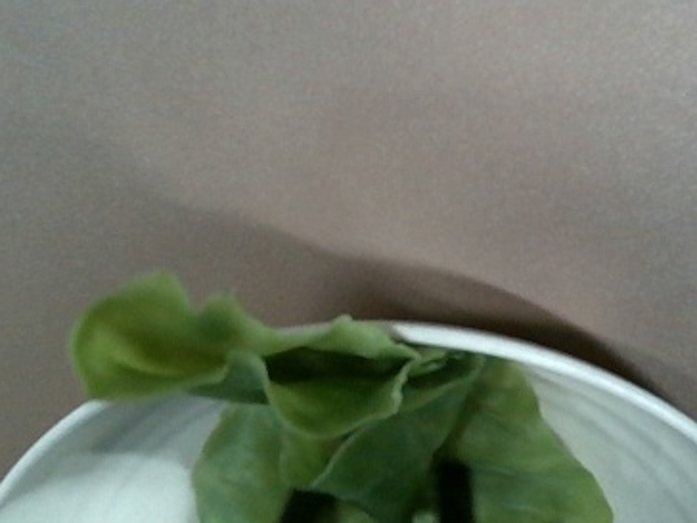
The depth at the crinkled dark green lettuce leaf at (359, 445) is 129 mm.
The point at (341, 428) appears at a camera distance of 117 mm.
Between the crinkled dark green lettuce leaf at (359, 445) and the point at (341, 428), the distance is 13 mm.
